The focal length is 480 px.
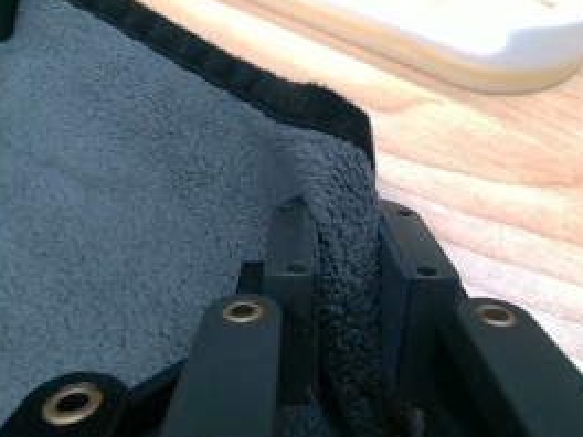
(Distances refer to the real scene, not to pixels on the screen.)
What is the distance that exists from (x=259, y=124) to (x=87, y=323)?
0.056 metres

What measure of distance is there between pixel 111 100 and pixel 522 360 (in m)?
0.117

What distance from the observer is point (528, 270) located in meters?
0.116

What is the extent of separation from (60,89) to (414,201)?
10.2 cm

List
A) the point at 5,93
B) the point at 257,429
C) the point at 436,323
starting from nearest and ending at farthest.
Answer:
the point at 257,429, the point at 436,323, the point at 5,93

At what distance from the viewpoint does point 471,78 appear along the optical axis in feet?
0.472

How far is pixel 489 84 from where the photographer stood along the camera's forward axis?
0.472 feet

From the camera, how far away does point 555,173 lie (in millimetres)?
130

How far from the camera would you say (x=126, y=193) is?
11.5 cm

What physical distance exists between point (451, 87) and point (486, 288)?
68mm

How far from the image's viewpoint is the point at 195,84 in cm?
12.7

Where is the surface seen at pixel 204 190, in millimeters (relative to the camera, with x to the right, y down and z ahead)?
(-20, -6, 111)

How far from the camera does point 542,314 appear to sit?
0.360 ft

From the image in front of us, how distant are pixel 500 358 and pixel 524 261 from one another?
0.065 m

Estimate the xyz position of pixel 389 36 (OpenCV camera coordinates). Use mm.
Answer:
(31, -57, 150)

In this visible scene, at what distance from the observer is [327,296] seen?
0.276 feet

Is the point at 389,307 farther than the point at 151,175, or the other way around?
the point at 151,175

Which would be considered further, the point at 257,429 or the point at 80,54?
the point at 80,54

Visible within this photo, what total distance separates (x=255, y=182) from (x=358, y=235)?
3.0cm

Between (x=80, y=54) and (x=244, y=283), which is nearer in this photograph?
(x=244, y=283)

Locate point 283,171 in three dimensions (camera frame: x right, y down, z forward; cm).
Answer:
(-0.2, -1.0, 10.3)

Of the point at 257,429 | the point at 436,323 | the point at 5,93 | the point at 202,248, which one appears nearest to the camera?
the point at 257,429

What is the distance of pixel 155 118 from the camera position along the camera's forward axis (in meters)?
0.126
